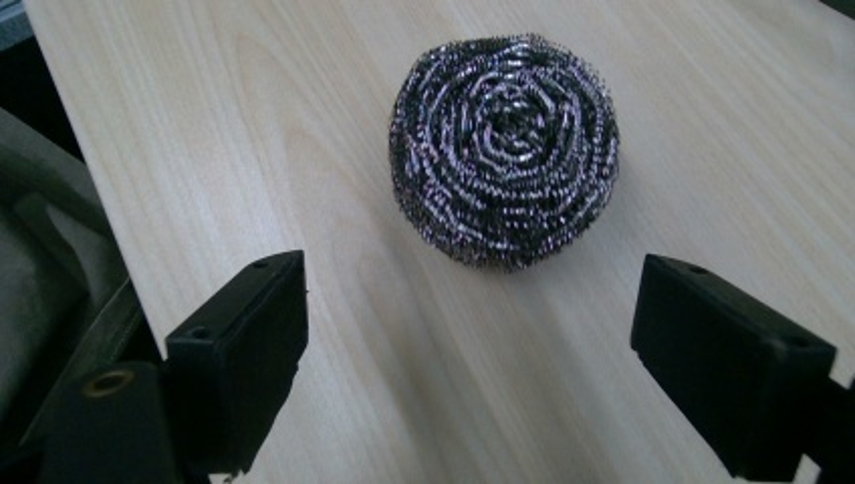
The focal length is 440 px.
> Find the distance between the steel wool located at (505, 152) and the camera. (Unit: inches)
Estimated at 4.2 inches.
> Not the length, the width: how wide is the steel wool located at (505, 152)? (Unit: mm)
Roughly 57 millimeters.
